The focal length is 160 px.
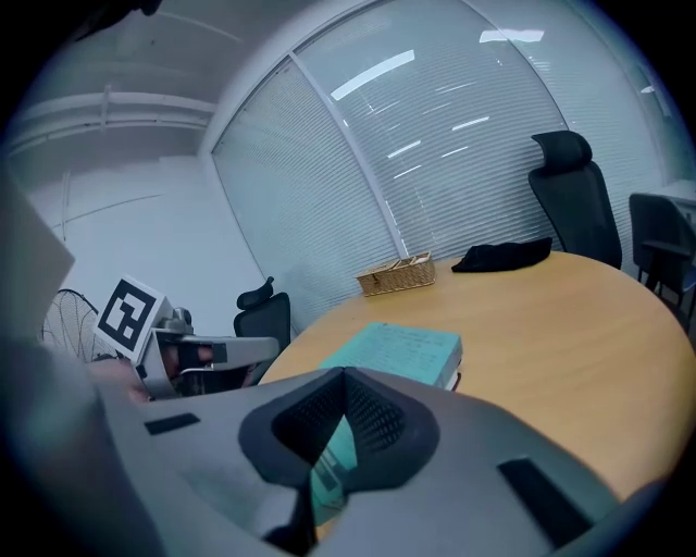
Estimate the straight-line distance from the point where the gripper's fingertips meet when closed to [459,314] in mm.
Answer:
329

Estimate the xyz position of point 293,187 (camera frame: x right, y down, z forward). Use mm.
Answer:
(-324, -545, 855)

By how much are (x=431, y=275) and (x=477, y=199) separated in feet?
1.410

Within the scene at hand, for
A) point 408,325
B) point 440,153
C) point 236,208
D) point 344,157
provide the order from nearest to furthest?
point 408,325
point 440,153
point 344,157
point 236,208

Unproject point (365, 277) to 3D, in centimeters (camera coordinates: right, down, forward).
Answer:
(6.9, -1.2, 65.3)

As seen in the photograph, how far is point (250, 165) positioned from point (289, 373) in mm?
1269

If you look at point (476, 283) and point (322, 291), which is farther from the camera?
point (322, 291)

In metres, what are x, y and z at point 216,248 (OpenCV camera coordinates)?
(-0.967, -0.239, 1.006)

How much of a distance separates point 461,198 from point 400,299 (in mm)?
525

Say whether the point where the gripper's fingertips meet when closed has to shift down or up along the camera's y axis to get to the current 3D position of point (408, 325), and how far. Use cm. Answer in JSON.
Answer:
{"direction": "down", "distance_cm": 5.5}

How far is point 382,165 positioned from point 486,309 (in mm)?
713

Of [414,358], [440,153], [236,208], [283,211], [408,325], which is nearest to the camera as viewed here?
[414,358]

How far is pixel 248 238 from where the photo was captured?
114.7 cm

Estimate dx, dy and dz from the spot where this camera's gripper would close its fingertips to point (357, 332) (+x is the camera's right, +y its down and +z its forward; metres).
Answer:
(0.031, 0.093, 0.347)

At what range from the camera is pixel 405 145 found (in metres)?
0.583

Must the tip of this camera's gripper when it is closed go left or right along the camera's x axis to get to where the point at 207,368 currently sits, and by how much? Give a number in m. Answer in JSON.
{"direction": "left", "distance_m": 0.116}

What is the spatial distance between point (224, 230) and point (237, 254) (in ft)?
0.728

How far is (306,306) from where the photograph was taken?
117.0 centimetres

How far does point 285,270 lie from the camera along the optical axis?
43.85 inches

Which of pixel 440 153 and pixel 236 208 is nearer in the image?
pixel 440 153

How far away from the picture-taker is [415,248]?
0.746 meters

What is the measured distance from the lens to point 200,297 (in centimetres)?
87.7

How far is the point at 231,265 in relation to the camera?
41.86 inches

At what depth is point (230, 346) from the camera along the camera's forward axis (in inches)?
4.78

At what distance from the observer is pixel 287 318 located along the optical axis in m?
0.883

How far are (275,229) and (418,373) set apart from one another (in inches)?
43.92

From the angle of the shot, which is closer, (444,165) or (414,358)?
(414,358)
